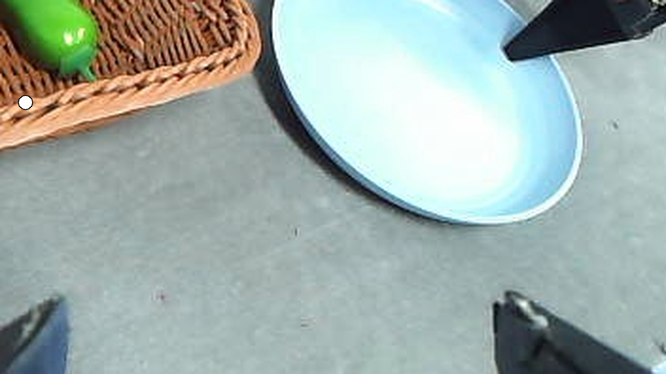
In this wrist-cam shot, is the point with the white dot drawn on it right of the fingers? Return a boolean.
false
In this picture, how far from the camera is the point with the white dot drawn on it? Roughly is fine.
roughly 317 mm
